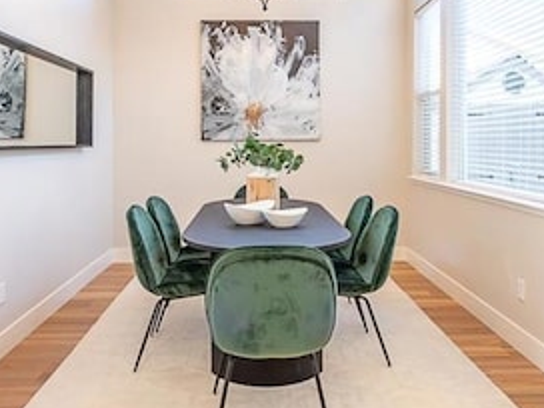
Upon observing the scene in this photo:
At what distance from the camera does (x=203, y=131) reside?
219 inches

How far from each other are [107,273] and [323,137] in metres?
2.38

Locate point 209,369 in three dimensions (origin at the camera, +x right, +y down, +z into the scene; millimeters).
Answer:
(-320, 818, 3004)

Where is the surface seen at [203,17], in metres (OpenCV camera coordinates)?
(-0.68, -1.84, 5.43)

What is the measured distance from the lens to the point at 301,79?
18.0ft

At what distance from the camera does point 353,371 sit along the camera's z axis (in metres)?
2.99

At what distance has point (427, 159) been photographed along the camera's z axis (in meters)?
5.29

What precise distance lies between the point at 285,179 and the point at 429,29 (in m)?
1.96

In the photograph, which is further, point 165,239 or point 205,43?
point 205,43

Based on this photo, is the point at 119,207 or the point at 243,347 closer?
the point at 243,347

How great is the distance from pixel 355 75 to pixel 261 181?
2575 millimetres

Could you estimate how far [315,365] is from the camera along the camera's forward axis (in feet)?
7.93

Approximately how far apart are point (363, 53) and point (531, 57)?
7.97 ft

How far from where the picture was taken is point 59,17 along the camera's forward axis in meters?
4.01

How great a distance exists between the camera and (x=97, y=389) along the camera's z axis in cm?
279

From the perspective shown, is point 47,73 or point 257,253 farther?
point 47,73

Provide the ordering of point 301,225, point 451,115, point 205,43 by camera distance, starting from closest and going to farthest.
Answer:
point 301,225
point 451,115
point 205,43

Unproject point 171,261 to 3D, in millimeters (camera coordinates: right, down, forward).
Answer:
(-610, 327, 3502)

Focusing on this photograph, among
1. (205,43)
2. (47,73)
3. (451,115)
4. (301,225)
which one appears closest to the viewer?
(301,225)

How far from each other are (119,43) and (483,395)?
4.43 m

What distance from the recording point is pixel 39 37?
3.65m

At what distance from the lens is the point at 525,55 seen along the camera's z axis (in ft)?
11.0

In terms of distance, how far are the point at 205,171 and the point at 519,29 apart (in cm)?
318
